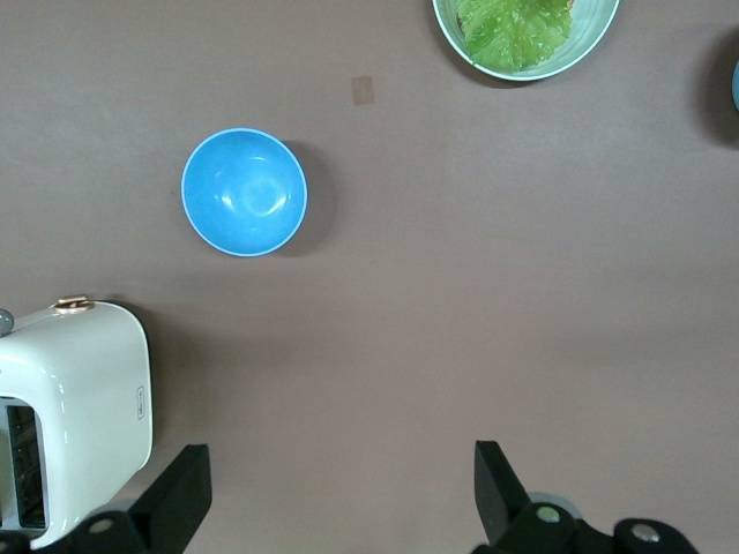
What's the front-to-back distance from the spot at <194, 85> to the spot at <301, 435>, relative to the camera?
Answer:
About 3 inches.
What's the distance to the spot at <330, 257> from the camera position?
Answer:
About 21 inches.
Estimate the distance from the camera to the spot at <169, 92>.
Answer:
About 20 inches.
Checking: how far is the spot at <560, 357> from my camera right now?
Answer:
About 22 inches.
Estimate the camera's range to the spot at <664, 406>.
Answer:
About 22 inches.
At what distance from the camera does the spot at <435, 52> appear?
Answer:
About 20 inches.
